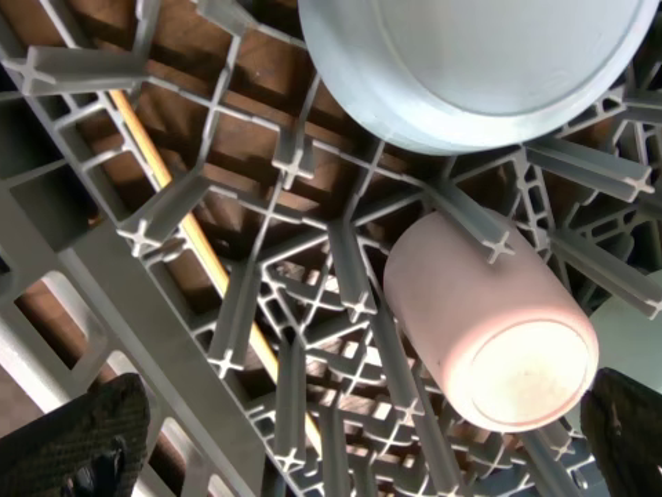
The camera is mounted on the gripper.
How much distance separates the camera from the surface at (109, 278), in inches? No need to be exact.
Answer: 8 in
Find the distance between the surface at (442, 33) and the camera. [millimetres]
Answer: 124 mm
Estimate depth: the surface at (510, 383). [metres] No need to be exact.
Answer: 0.15 m
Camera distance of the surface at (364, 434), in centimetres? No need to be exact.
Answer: 29 cm
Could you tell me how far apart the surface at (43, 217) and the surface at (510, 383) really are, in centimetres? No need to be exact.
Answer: 19 cm
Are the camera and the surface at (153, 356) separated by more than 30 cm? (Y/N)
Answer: N
